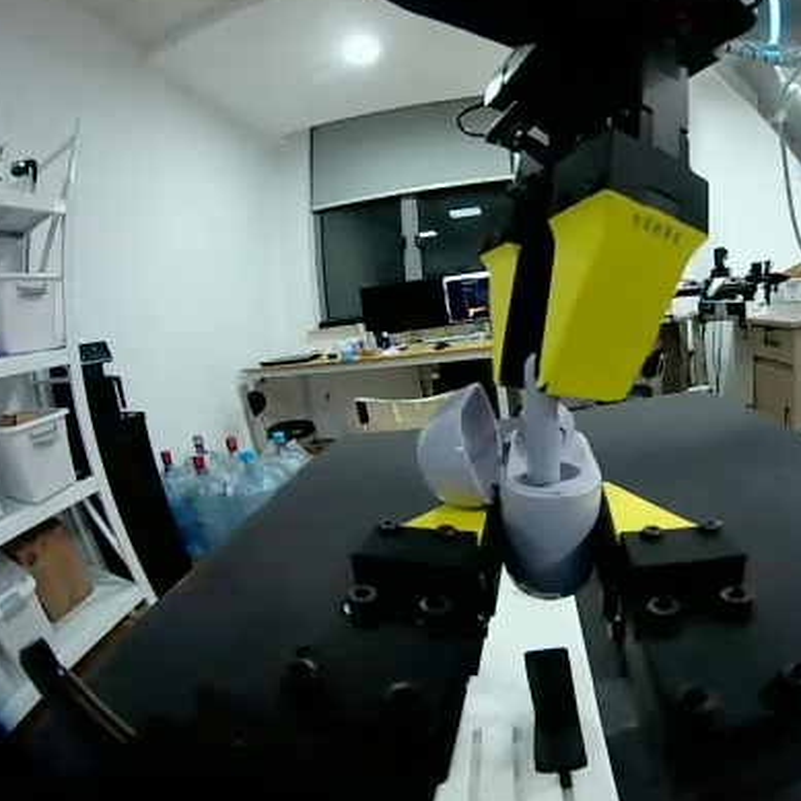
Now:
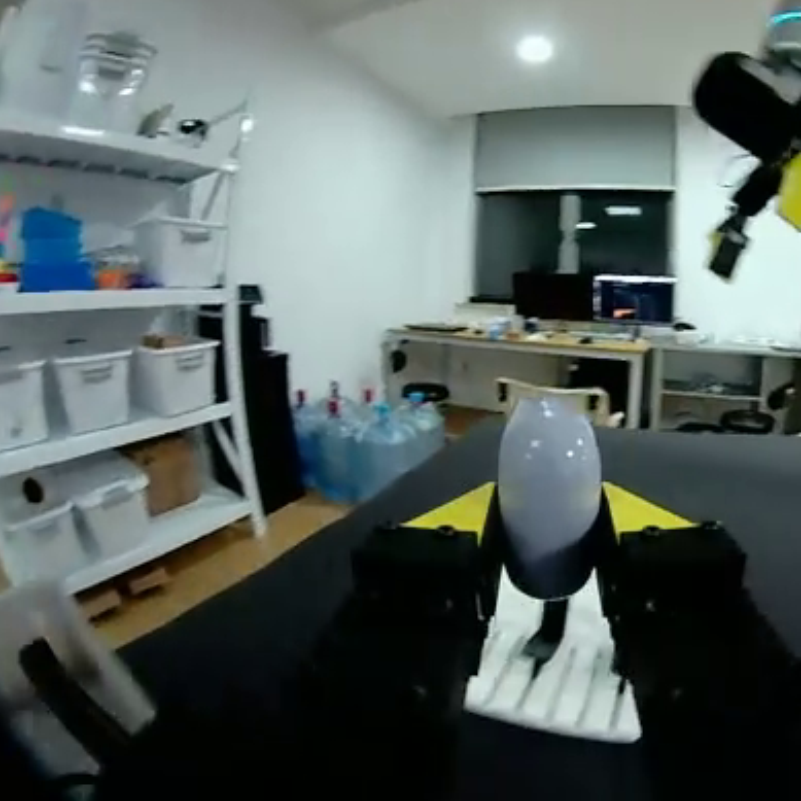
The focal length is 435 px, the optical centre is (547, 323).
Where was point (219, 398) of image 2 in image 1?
[81, 473]
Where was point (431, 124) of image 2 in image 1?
[263, 144]
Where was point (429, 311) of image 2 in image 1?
[280, 344]
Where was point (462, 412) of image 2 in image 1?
[328, 445]
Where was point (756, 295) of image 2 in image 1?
hidden
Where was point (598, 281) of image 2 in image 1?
[447, 282]
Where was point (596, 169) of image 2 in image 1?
[433, 169]
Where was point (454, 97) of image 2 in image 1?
[283, 113]
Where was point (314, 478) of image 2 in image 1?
[198, 546]
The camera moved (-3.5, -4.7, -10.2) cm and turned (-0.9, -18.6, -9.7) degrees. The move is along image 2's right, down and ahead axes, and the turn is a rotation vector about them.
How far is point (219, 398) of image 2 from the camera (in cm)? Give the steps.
Match in image 1: (81, 473)
Lens distortion: too large to triangulate
Estimated depth ≈ 130.5 cm
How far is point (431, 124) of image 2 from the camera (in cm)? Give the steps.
Match in image 1: (263, 144)
Lens distortion: too large to triangulate
Estimated depth ≈ 304.6 cm
